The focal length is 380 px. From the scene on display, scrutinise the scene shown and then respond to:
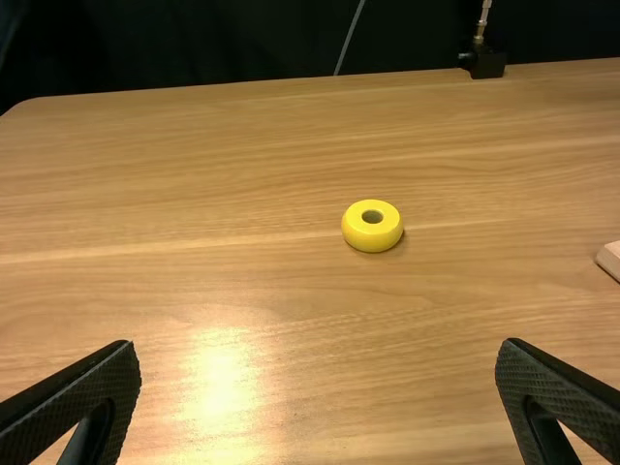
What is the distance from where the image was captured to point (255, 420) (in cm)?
20.4

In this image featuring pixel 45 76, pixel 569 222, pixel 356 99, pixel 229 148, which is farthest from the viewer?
pixel 45 76

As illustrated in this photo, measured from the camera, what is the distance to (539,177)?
35.9cm

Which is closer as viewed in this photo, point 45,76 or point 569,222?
point 569,222

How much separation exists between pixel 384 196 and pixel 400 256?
0.077 metres

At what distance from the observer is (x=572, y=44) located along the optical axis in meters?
0.669

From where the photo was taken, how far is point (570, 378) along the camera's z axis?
0.217 feet

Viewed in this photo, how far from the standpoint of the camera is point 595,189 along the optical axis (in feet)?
1.121

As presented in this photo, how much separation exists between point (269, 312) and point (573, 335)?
193 millimetres

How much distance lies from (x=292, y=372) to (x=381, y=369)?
0.053 meters

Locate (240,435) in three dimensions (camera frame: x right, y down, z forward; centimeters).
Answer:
(-3.8, 10.8, 19.9)

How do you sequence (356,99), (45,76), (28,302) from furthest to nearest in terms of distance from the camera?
(45,76) → (356,99) → (28,302)

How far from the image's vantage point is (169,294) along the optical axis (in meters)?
0.272

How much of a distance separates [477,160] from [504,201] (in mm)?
69

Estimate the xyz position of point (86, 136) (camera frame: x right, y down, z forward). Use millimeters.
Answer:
(-279, -117, 463)

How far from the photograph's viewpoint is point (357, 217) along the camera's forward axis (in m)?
0.296

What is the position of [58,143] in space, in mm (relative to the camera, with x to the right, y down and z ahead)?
(-306, -104, 451)

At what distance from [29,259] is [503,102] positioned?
54.2cm

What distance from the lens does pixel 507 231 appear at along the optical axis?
12.06 inches

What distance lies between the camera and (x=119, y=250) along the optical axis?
0.309 metres

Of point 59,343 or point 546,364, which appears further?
point 59,343

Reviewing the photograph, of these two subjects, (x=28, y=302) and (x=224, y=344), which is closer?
(x=224, y=344)

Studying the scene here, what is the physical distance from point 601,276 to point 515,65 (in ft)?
1.416
